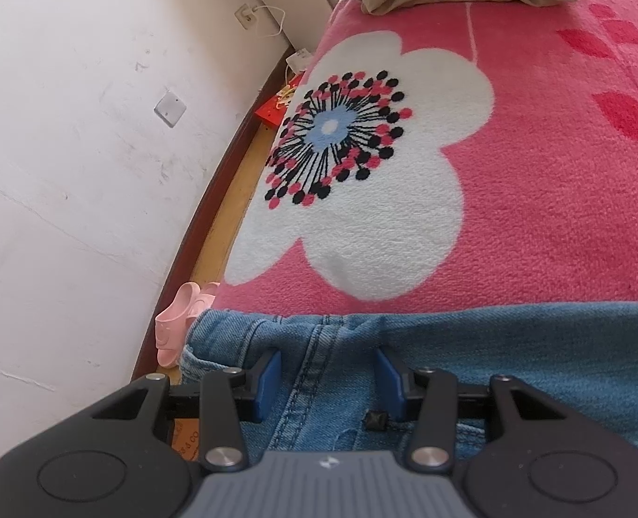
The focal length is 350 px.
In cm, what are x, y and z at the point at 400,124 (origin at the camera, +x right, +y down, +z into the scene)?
(5.5, -9.2, 22.1)

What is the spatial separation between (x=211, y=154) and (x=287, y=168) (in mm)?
914

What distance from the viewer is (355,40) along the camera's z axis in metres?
0.301

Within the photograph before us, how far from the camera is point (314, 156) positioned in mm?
251

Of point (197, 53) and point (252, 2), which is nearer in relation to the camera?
point (197, 53)

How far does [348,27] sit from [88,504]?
422 mm

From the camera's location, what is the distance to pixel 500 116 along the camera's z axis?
18.6 cm

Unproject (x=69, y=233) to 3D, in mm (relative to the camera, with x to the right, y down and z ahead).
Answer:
(-616, -70, 699)

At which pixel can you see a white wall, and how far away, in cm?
(67, 140), 65.7 cm

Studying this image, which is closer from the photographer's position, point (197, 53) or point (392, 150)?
point (392, 150)

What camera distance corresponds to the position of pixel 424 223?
0.180 m

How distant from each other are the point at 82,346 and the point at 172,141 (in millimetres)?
635

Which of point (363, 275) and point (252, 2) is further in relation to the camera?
point (252, 2)

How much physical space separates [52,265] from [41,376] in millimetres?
284

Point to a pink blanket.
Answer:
(559,186)

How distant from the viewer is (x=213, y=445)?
0.212 ft

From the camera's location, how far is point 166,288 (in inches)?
37.78

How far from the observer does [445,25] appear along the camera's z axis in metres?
0.252

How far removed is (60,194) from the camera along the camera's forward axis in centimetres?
66.5
